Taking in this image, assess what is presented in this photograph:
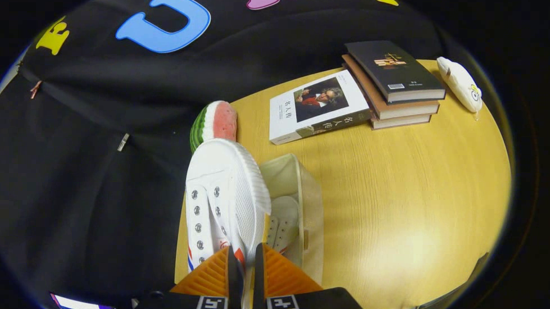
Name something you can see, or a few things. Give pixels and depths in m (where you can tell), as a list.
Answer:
- watermelon-slice toy (215, 125): 0.519 m
- storage box (311, 214)
- white-covered book (315, 107): 0.453 m
- white shoe (222, 201): 0.141 m

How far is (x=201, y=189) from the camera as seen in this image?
153 millimetres

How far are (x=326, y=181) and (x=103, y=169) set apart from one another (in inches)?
39.28

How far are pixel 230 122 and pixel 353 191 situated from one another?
0.427m

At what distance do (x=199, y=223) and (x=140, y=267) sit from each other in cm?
94.4

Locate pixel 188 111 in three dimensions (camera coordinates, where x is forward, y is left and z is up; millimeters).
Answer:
(815, 413, 255)

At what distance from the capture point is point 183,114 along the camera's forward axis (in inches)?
32.55

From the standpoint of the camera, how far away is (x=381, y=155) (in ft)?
1.230

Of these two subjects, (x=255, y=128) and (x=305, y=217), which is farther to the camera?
(x=255, y=128)

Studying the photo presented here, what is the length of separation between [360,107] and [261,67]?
1.543 ft

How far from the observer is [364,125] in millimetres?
430

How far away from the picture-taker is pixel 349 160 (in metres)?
0.408

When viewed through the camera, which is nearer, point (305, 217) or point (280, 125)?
point (305, 217)

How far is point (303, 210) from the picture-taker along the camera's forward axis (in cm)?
23.2

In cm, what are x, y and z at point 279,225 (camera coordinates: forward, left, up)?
(34.5, -1.2, -16.3)

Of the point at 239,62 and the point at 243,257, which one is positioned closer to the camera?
the point at 243,257

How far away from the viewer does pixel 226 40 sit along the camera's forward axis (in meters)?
0.543

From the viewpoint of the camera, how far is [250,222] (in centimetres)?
13.2
